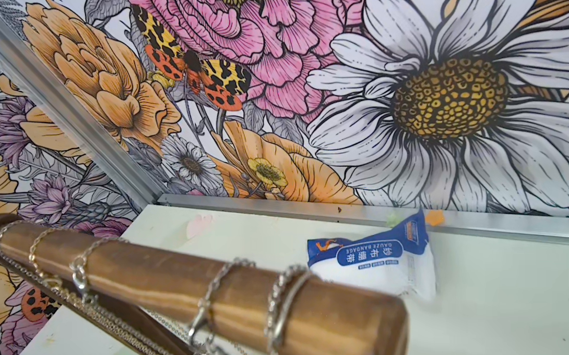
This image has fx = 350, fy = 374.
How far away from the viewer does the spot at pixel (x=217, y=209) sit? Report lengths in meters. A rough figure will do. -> 0.63 meters
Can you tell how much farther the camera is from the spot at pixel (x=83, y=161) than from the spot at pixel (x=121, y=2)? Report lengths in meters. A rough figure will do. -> 0.29 meters
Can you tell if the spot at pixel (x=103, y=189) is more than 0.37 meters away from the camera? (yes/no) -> Yes
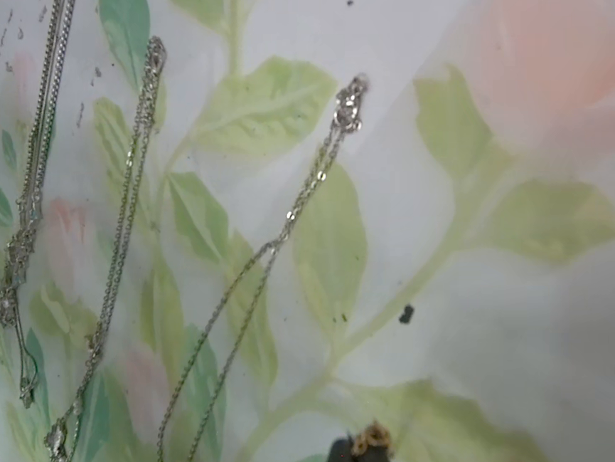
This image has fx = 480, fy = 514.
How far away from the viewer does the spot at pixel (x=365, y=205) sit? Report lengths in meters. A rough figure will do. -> 0.13 meters
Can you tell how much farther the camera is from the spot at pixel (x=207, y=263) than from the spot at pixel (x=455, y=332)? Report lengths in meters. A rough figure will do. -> 0.06 meters
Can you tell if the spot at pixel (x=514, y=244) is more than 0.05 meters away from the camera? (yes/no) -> Yes
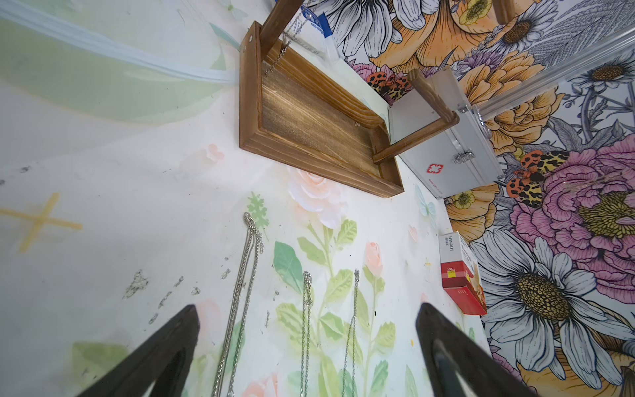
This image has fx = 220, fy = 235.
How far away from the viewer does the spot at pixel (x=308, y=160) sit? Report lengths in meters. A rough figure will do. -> 0.27 meters
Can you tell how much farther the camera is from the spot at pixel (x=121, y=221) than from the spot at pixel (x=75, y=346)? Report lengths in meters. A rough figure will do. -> 0.03 meters
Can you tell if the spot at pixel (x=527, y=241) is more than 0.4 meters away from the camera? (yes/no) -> Yes
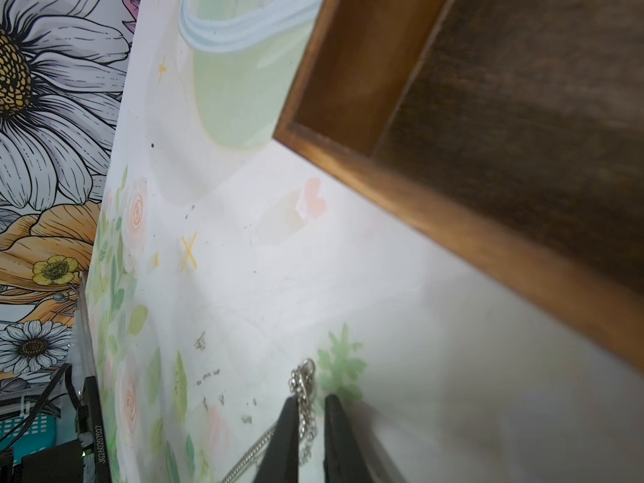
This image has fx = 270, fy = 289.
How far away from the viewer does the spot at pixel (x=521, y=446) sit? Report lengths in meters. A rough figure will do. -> 0.06 meters
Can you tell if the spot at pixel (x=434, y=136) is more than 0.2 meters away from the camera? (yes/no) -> No
